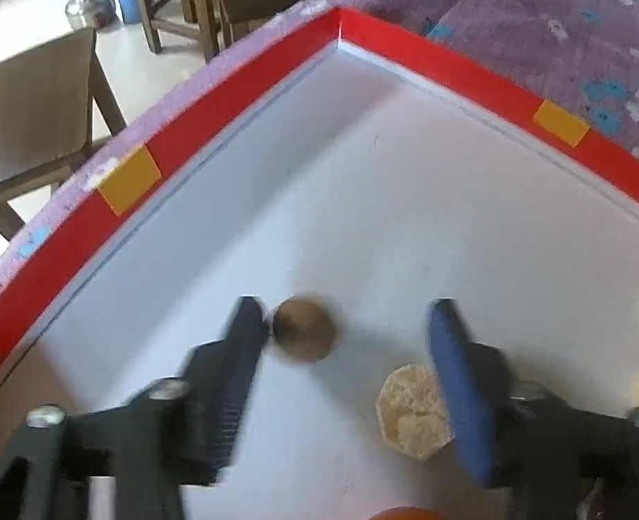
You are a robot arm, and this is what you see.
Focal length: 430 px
Input: Quick one: point column 530, row 408 or point column 101, row 92, which is farther out from the camera? Tell me briefly.
Output: Looks like point column 101, row 92.
Input: Determine whether point column 142, row 157 is positioned farther from the camera than point column 516, row 391.
Output: yes
Input: Does the camera see point column 314, row 88 from a shorter distance than point column 57, row 316?
Output: no
Input: Looking at this photo, what's the depth of point column 7, row 342 (metres)? Tell me briefly.
Output: 0.126 m from the camera.
